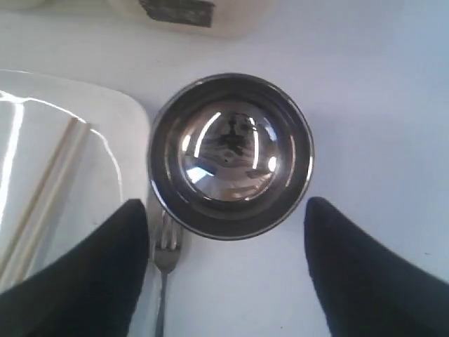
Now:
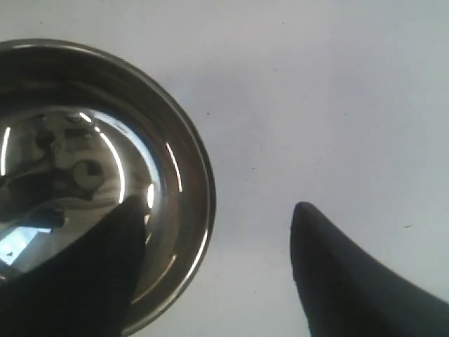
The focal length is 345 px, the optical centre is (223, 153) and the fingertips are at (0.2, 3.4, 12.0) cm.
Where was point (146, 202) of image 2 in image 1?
[268, 167]
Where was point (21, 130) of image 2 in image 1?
[224, 116]
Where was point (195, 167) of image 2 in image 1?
[305, 154]
